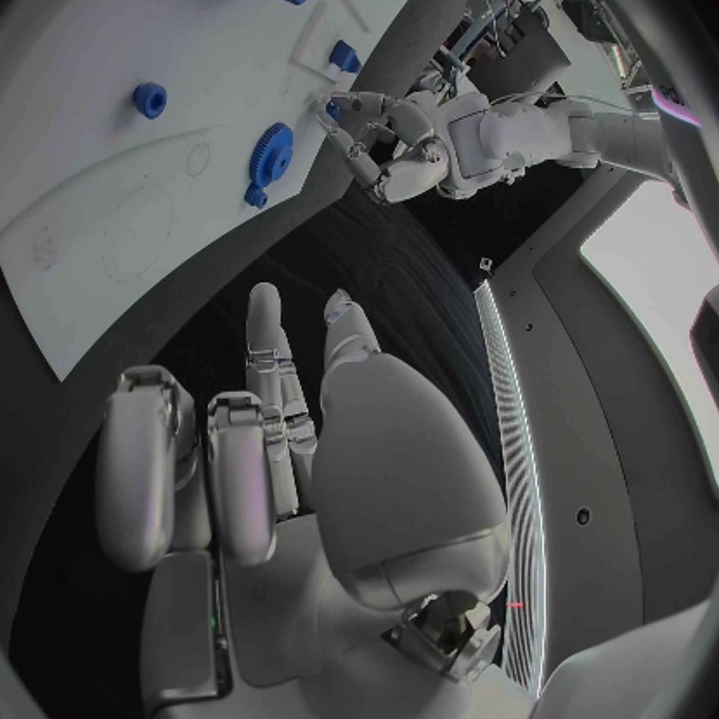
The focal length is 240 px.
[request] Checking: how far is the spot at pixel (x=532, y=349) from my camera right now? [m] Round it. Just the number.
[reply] 1.7
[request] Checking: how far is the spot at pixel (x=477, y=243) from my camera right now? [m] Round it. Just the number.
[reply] 2.3
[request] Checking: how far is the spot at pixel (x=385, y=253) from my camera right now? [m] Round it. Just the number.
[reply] 1.3
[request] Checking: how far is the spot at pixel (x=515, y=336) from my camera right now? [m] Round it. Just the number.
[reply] 1.9
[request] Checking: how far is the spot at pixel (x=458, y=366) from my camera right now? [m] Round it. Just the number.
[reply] 1.5
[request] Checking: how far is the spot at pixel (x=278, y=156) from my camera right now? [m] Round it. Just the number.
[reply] 0.2
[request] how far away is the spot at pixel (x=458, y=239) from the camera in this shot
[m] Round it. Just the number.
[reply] 2.3
